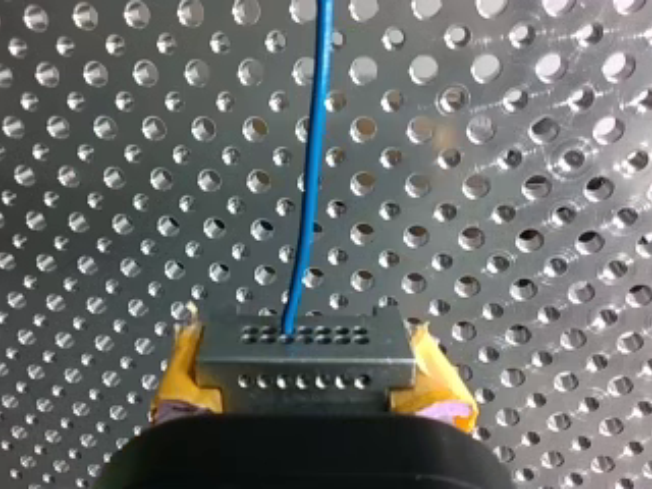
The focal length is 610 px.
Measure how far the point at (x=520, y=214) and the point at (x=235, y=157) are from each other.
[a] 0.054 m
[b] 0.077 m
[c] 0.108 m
c
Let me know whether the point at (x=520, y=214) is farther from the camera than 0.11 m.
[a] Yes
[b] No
a
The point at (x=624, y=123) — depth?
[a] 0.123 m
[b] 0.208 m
b
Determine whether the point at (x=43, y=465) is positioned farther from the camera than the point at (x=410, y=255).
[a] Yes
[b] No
a
